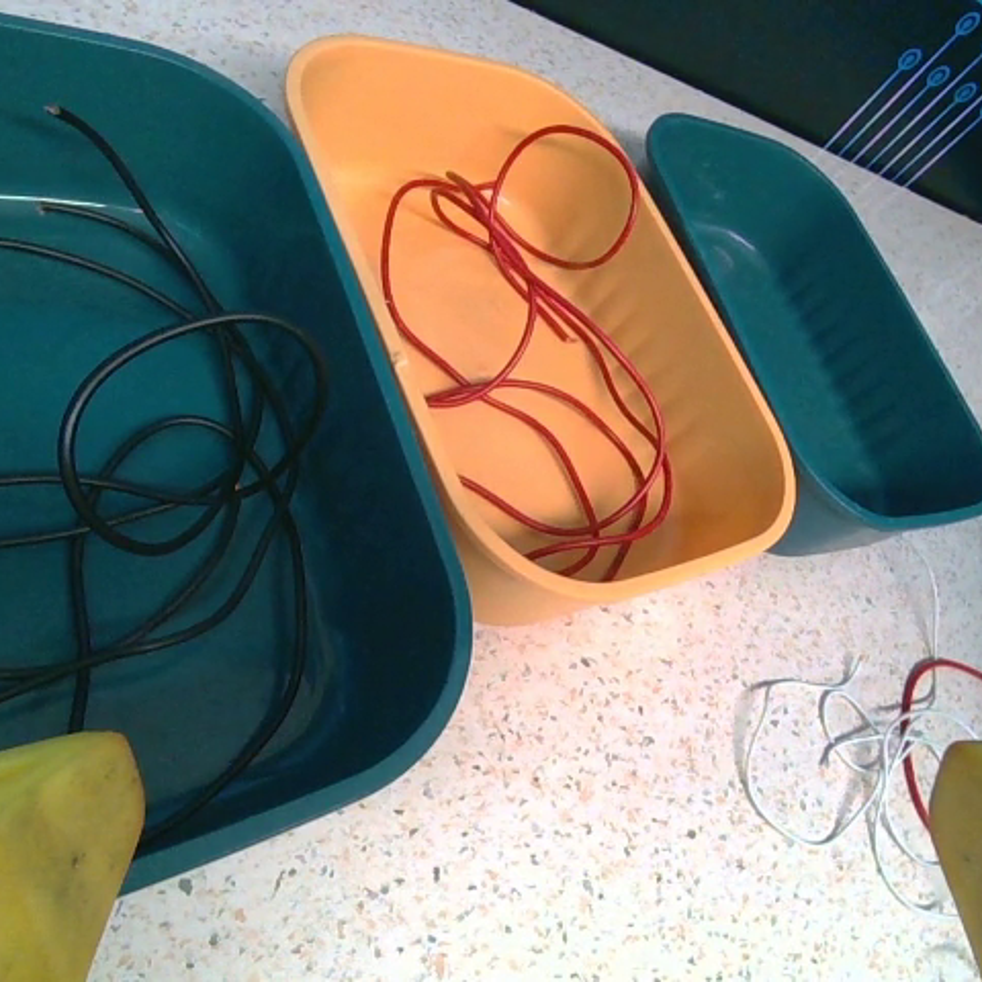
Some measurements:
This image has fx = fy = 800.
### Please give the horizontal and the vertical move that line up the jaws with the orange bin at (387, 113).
left by 6.5 centimetres, up by 6.2 centimetres

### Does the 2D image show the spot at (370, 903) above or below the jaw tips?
below

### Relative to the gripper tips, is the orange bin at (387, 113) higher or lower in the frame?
higher

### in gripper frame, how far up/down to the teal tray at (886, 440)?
down by 10.9 centimetres

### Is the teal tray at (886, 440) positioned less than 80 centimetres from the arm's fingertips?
yes

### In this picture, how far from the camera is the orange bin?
approx. 34.4 centimetres

